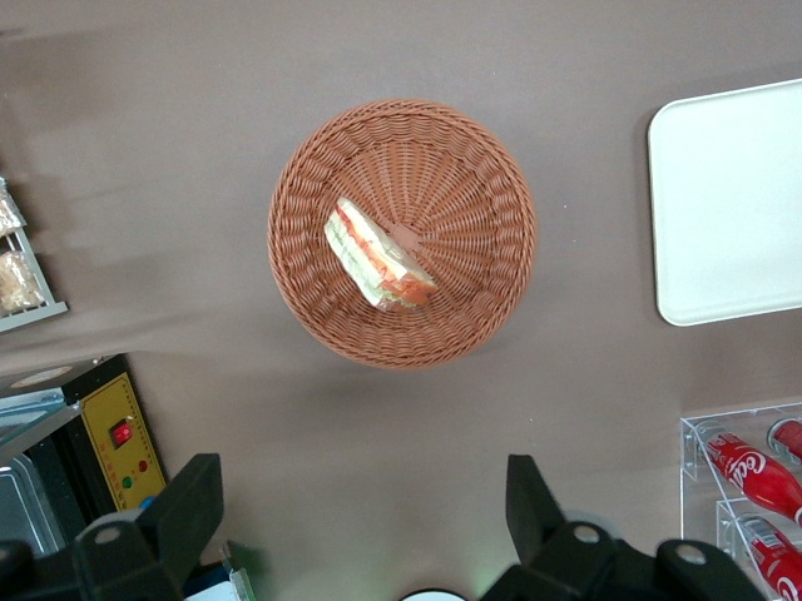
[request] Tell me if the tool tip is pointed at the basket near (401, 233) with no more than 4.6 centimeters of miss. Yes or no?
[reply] no
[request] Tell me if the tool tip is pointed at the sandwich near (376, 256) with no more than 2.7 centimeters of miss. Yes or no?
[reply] no
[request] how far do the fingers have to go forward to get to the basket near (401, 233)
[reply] 42.2 centimeters
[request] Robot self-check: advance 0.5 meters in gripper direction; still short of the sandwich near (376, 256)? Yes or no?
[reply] no
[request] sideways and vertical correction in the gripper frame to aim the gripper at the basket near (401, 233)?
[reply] right: 1.1 centimeters, up: 6.9 centimeters
